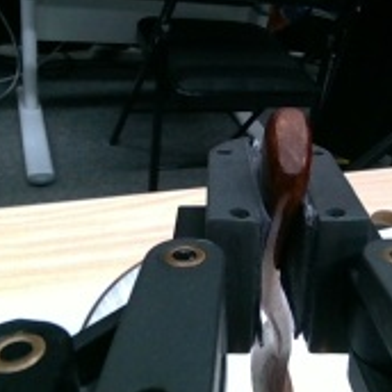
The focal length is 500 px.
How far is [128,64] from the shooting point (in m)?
2.003

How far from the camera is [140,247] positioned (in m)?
0.364

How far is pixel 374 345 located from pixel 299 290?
18 mm

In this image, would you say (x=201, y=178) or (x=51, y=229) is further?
(x=201, y=178)

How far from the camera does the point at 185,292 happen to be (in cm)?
6.7

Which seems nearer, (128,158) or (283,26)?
(128,158)

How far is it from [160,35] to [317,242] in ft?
3.354

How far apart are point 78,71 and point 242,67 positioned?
95.0cm

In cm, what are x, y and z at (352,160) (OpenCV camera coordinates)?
(48.5, -10.9, 150.0)

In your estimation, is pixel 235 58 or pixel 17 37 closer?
pixel 235 58

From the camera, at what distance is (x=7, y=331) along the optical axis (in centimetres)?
6.4

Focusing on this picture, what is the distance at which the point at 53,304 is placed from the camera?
0.952ft

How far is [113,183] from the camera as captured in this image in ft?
4.612

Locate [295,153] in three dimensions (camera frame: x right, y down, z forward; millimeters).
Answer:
(18, -8, 89)

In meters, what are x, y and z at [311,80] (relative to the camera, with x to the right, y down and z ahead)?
(0.282, -0.281, 1.183)

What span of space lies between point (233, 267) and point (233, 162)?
0.096 feet

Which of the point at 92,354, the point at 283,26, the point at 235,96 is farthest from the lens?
the point at 283,26

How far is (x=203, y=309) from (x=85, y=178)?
4.515ft

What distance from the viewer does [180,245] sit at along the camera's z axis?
78 mm

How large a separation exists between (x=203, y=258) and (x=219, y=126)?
1656 millimetres

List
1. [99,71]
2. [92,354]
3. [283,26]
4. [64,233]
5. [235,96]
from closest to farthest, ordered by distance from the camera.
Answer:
[92,354], [64,233], [235,96], [283,26], [99,71]

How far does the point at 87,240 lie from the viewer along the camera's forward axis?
1.190 ft

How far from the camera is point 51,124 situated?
5.185ft
